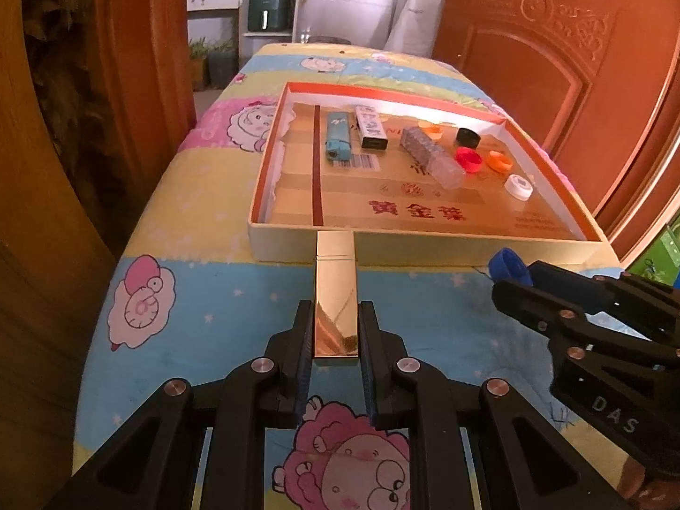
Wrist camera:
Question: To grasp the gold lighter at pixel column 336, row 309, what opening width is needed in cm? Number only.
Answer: 1.7

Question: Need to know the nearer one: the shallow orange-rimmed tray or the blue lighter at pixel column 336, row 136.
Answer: shallow orange-rimmed tray

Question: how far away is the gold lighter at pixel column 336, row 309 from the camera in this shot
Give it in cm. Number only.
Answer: 11.7

